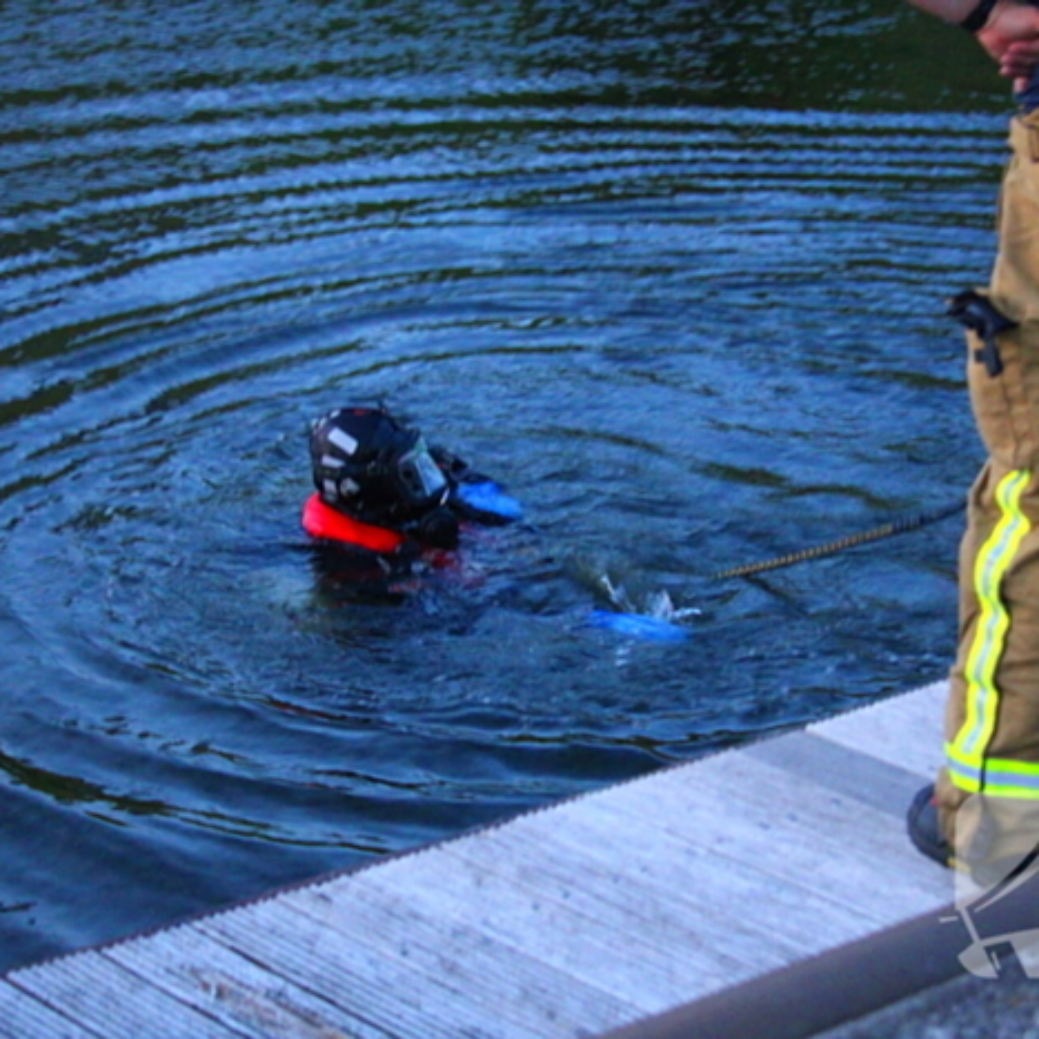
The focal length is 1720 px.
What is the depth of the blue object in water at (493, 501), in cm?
719.9
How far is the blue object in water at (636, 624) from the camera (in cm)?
639.5
